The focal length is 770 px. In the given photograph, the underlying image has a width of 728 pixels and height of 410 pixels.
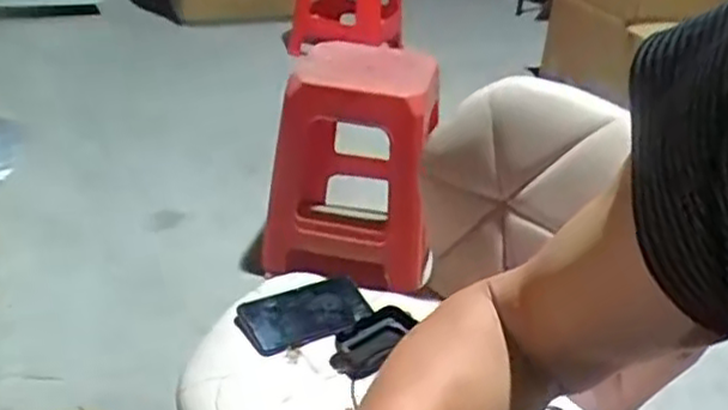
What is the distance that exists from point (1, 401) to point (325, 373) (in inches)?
36.45

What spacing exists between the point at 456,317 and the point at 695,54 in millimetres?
189

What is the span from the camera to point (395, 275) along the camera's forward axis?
1776 millimetres

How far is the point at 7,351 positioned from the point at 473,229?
115.4 cm

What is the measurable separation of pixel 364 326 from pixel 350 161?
2.827ft

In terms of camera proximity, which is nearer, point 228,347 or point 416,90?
point 228,347

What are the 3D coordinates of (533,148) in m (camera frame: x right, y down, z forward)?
(0.195, -0.066, 0.890)

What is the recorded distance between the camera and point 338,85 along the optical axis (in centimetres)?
154.7

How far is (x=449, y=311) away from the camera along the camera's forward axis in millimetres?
438

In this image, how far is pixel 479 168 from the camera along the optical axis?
92.8cm

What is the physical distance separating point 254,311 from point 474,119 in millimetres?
342

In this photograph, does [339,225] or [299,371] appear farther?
[339,225]

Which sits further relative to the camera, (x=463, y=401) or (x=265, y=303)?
(x=265, y=303)

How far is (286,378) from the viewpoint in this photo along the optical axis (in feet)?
2.80

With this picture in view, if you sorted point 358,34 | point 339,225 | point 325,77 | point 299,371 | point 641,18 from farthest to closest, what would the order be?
point 358,34
point 641,18
point 339,225
point 325,77
point 299,371

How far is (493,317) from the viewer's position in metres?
0.42

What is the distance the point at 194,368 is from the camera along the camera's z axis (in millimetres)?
861

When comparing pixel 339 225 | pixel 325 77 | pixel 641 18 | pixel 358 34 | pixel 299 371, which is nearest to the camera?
pixel 299 371

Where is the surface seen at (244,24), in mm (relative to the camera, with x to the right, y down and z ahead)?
(-437, -660, 2829)

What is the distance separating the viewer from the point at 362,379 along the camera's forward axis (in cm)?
85.2

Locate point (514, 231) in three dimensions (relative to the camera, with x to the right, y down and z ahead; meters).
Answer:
(0.183, 0.033, 0.940)

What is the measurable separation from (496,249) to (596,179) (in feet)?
0.52

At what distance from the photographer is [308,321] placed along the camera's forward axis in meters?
0.92
